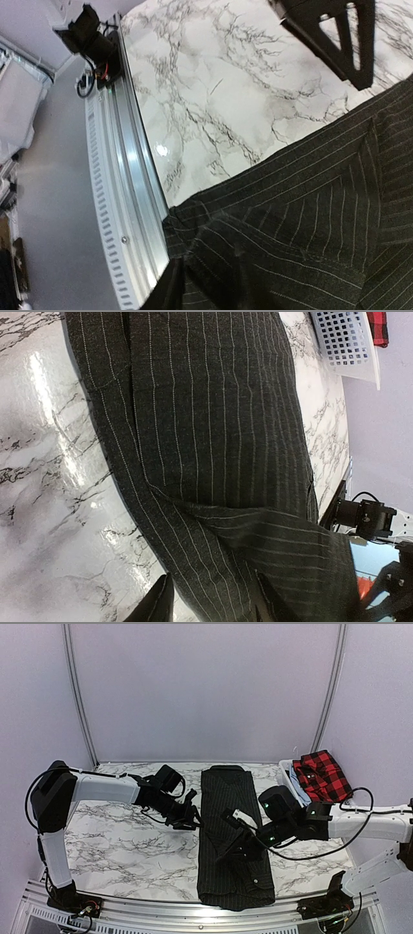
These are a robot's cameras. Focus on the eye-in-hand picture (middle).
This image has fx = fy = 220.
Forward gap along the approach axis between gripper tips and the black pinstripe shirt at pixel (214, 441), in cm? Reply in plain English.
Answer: Depth-wise, along the approach, the black pinstripe shirt at pixel (214, 441) lies in front of the fingers by 8.1 cm.
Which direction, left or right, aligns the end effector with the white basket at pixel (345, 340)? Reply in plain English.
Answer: In the photo, the white basket at pixel (345, 340) is found to the right of the gripper.
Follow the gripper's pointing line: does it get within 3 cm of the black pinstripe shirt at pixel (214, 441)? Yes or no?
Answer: No
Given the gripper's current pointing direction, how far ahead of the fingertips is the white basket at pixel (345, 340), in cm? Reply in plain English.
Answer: The along-axis distance from the fingertips to the white basket at pixel (345, 340) works out to 27.5 cm.
